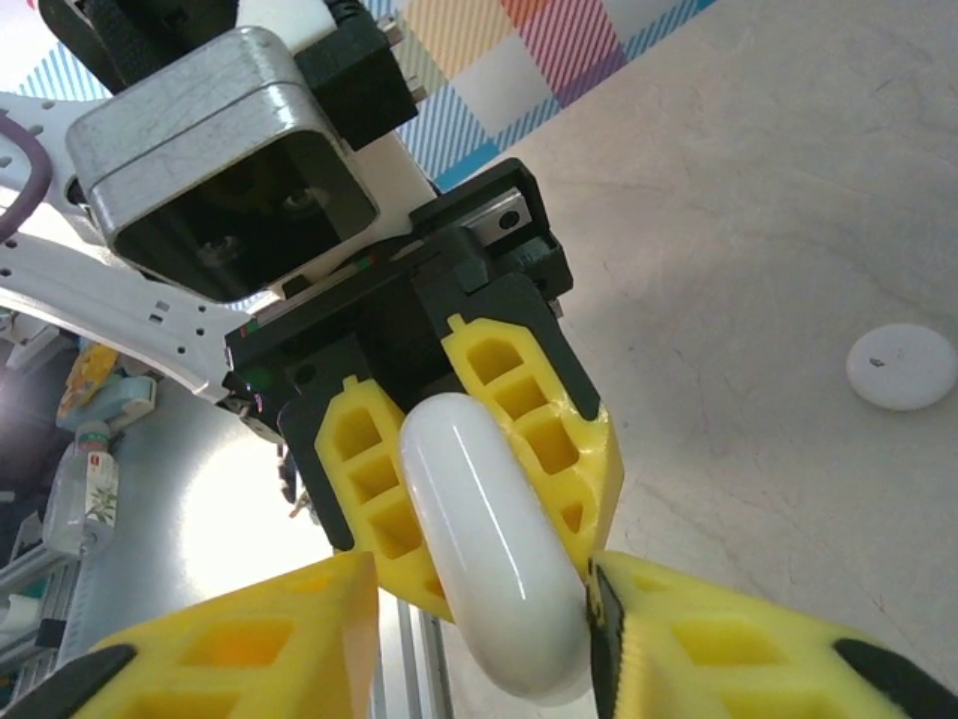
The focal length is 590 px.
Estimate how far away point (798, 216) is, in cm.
41.0
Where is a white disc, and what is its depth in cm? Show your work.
Pixel: (901, 367)
Endpoints: (901, 322), (901, 411)
Size in pixels = 411 - 322 = 89 px
True size ≈ 4.9 cm
Depth = focal length * true size / size in pixels = 590 * 4.9 / 89 = 32.5 cm
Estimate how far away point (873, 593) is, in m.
0.288
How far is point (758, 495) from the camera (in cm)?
33.9
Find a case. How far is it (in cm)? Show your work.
Pixel: (487, 554)
Endpoints: (440, 579), (551, 523)
Size in pixels = sqrt((551 - 440)^2 + (579 - 523)^2) = 124 px
True size ≈ 2.1 cm
Depth = focal length * true size / size in pixels = 590 * 2.1 / 124 = 10.0 cm
